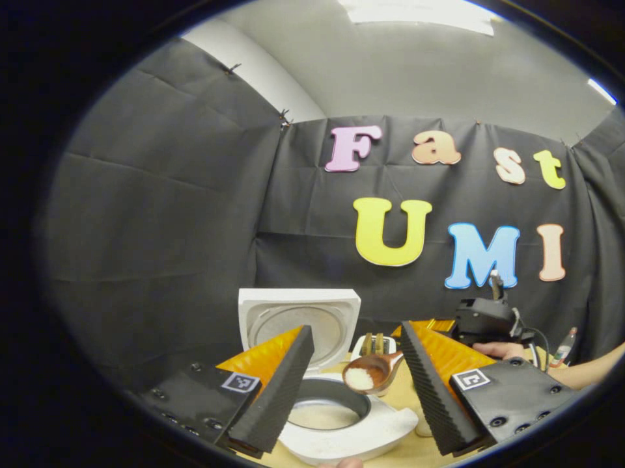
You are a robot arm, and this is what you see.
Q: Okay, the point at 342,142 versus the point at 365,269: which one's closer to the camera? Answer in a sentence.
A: From the camera's viewpoint, the closer of the point at 342,142 and the point at 365,269 is the point at 365,269.
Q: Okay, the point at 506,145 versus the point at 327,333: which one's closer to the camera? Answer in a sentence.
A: From the camera's viewpoint, the closer of the point at 506,145 and the point at 327,333 is the point at 327,333.
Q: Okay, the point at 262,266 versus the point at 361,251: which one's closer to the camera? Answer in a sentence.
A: From the camera's viewpoint, the closer of the point at 262,266 and the point at 361,251 is the point at 361,251.
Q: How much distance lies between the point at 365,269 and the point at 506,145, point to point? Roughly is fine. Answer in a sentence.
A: As the crow flies, the point at 365,269 to the point at 506,145 is 110cm.
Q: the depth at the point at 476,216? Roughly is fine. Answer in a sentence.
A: The distance between the camera and the point at 476,216 comes out to 69cm.
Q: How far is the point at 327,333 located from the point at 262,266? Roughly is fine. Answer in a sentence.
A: The estimated distance from the point at 262,266 to the point at 327,333 is 69cm.
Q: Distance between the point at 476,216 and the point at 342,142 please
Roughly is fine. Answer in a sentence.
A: Going straight from the point at 476,216 to the point at 342,142 covers 82cm.
